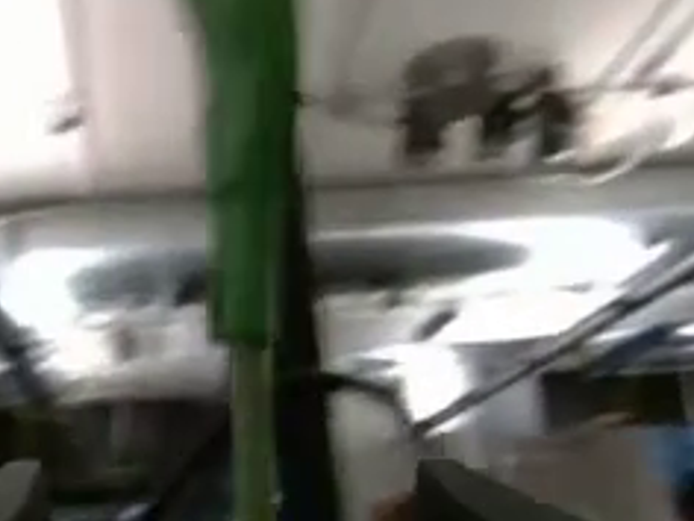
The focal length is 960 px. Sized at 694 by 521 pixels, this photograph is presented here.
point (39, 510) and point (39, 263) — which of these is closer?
point (39, 510)

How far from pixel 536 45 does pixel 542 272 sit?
1.447m

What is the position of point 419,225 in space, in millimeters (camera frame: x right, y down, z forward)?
(296, -148, 4333)

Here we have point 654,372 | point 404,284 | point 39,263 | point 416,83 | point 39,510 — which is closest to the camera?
point 39,510

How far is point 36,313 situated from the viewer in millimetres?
4516

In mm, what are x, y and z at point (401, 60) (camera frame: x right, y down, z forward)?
(178, -718, 3609)

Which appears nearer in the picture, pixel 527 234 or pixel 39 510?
pixel 39 510

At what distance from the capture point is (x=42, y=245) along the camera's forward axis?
4057mm

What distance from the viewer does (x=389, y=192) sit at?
4.377m

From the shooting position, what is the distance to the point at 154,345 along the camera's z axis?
4.927 meters

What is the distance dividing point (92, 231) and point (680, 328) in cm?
315.7

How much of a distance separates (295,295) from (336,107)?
3.246 m

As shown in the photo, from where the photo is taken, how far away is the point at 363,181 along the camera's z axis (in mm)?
4318

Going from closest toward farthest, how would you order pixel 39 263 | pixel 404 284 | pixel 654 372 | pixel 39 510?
pixel 39 510 < pixel 39 263 < pixel 404 284 < pixel 654 372

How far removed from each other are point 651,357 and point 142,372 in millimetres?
2806

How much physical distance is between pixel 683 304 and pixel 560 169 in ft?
4.139

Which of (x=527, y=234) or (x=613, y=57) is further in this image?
(x=527, y=234)

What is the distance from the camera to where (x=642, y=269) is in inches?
193.06

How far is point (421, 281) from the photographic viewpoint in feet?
15.618

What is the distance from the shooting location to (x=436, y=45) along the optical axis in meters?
3.543

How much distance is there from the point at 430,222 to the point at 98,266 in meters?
1.491

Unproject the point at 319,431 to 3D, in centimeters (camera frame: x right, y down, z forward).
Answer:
(-1.8, 10.3, 57.9)

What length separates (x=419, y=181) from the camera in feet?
14.370
